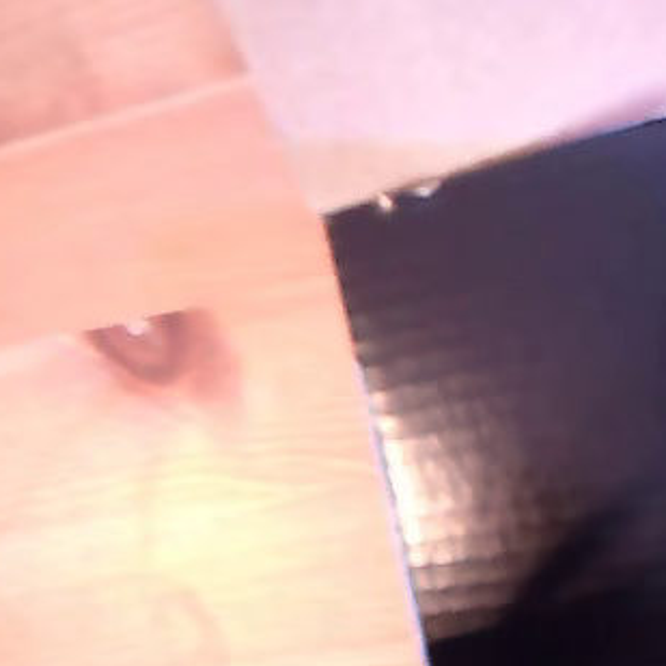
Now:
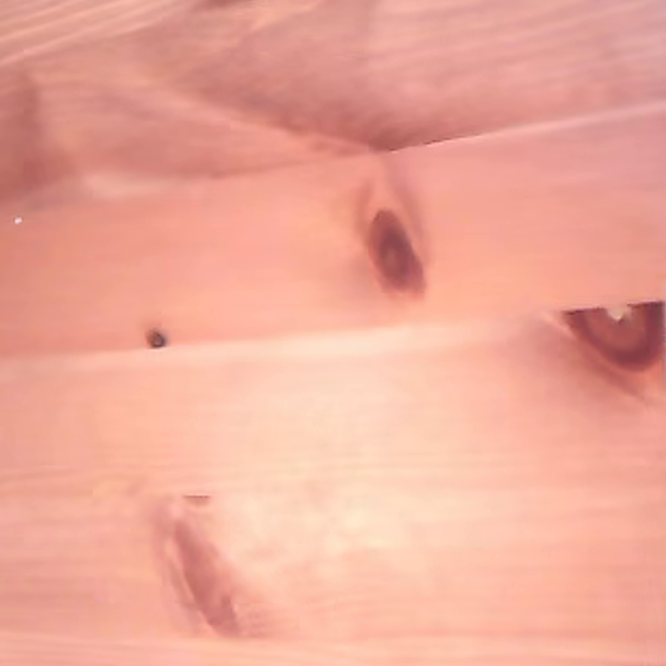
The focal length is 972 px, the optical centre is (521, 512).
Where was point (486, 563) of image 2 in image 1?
[59, 606]
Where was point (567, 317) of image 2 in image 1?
[89, 338]
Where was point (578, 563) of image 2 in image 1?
[148, 593]
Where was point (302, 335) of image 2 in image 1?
out of view
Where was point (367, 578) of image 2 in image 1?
out of view
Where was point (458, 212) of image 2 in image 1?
out of view
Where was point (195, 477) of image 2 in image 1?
out of view
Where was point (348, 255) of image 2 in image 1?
out of view
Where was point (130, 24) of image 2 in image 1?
out of view
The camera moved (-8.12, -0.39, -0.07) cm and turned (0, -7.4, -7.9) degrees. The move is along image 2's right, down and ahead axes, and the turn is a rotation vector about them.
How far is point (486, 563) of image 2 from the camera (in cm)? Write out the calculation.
In image 1: (59, 606)
Lens distortion: small
With the camera's turn undone = (59, 606) rotated by (0, 7.4, 7.9) degrees = (197, 548)
Parallax in x = 197 - 486 = -289 px
Pixels from centre = 197 - 521 = -324 px
Depth = (focal length · move right - pixels from centre · move ahead) / parallax = (972 · (-8.12) - (-324) · (-0.07)) / (-289) = (-7892.64 - 22.68) / (-289) = -7915.32 / (-289) = 27.4 cm
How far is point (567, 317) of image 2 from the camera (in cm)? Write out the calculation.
In image 1: (89, 338)
Lens distortion: small
With the camera's turn undone = (89, 338) rotated by (0, 7.4, 7.9) degrees = (258, 299)
Parallax in x = 258 - 567 = -309 px
Pixels from centre = 258 - 521 = -263 px
Depth = (focal length · move right - pixels from centre · move ahead) / parallax = (972 · (-8.12) - (-263) · (-0.07)) / (-309) = (-7892.64 - 18.41) / (-309) = -7911.05 / (-309) = 25.6 cm
